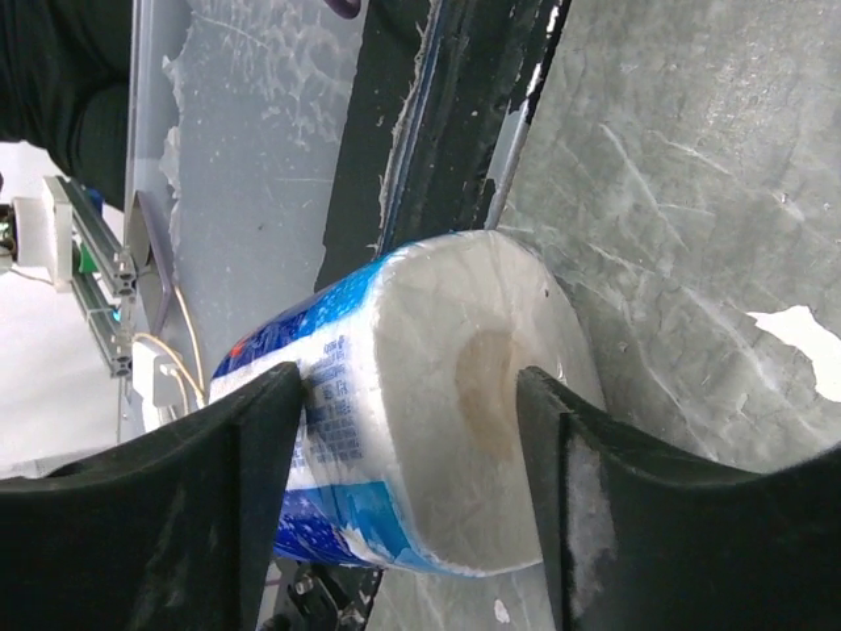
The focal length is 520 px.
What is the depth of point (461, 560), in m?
0.131
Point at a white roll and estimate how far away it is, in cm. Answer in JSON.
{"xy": [410, 351], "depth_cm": 13.3}
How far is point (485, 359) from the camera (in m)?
0.152
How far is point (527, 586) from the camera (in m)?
0.226
